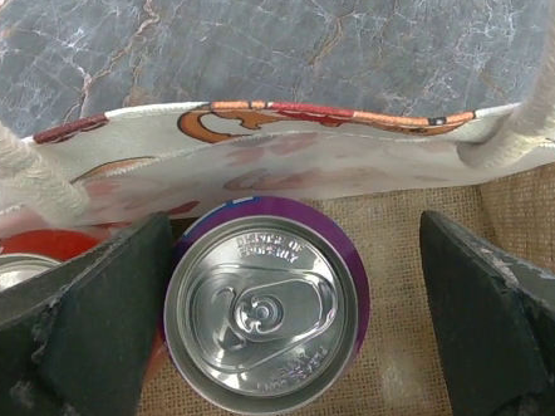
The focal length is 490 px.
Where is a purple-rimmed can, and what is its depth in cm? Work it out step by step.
Location: (269, 302)
Edges: (250, 413), (285, 199)
Size in pixels = √((285 - 250)² + (413 - 199)²) = 217 px
True size ≈ 5.9 cm
Distance = focal length · true size / size in pixels = 490 · 5.9 / 217 = 13.3 cm
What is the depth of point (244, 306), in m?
0.134
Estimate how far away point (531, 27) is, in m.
0.265
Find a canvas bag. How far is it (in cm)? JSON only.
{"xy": [104, 170], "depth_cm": 12.5}
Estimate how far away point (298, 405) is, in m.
0.131
